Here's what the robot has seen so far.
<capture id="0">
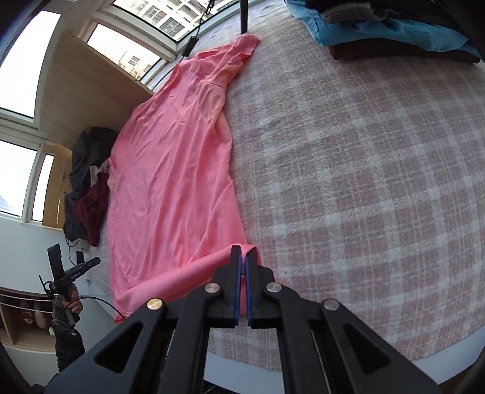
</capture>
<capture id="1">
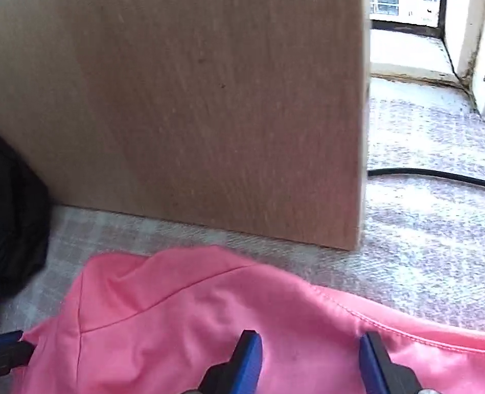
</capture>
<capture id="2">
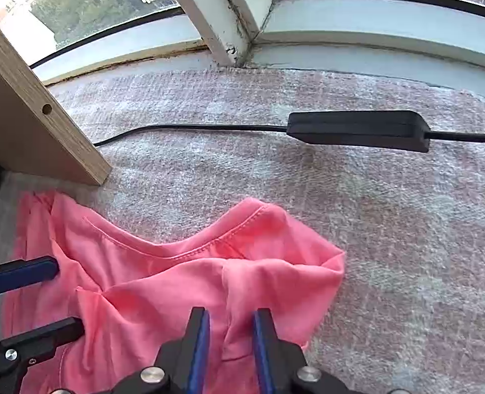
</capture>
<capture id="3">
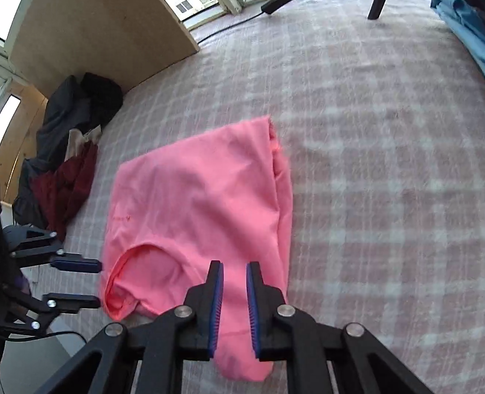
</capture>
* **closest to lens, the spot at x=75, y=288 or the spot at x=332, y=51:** the spot at x=332, y=51
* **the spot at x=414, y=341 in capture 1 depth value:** 0.098m
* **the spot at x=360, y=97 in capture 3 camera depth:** 0.191m
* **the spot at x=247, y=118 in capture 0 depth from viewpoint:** 0.203m
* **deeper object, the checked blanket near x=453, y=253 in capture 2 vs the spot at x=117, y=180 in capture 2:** the spot at x=117, y=180 in capture 2
